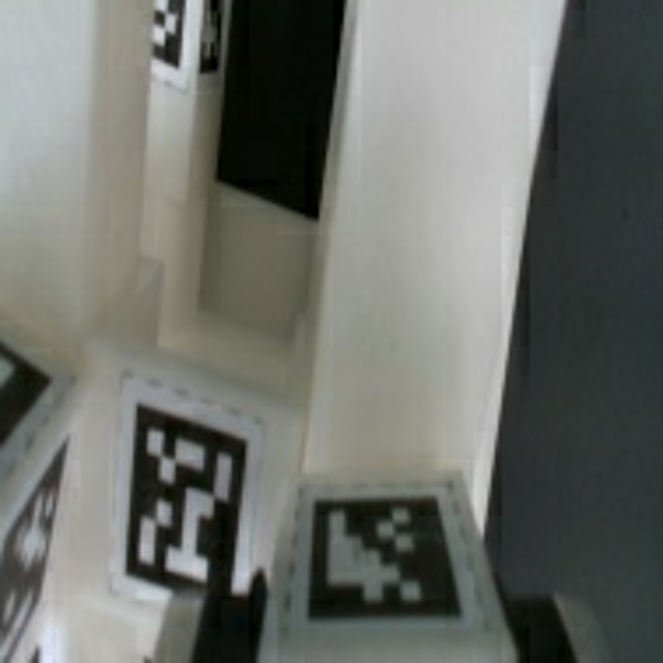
direct distance the tagged white block at (387,563)–the spot at (96,327):
5.9 centimeters
the tagged white block at (387,563) distance to camera:
7.1 centimeters
the spot at (78,1) camera distance:
8.6 centimeters
more distant: the spot at (591,296) or the spot at (96,327):
the spot at (591,296)
